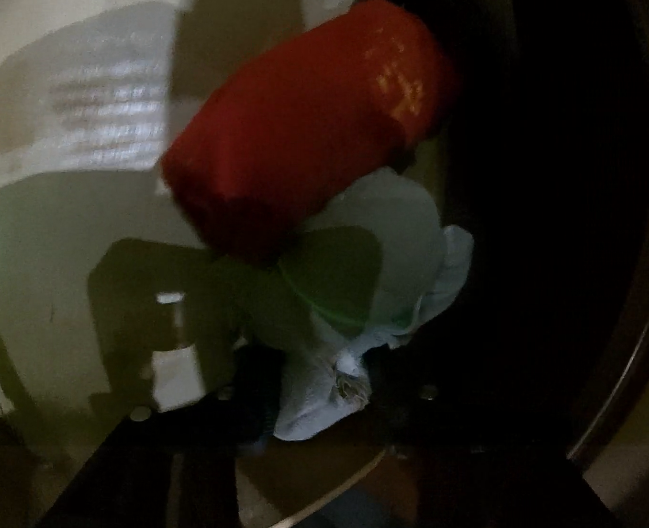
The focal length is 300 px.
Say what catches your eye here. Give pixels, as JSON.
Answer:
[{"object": "pale blue underwear", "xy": [391, 280]}]

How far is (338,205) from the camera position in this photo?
8.6cm

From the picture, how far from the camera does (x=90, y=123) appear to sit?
64mm

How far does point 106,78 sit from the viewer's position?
2.41 inches

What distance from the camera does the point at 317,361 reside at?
0.335 ft

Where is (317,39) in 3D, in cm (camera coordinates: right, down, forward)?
(-0.2, -6.6, 7.0)

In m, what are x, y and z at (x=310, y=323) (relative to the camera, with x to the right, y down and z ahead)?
(-0.005, 0.020, 0.098)

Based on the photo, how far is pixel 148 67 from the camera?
68 millimetres

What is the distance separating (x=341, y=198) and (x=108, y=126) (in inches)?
3.12

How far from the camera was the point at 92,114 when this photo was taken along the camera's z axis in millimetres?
63

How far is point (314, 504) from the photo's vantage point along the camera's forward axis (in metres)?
0.111

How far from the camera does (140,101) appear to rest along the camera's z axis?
0.071 m
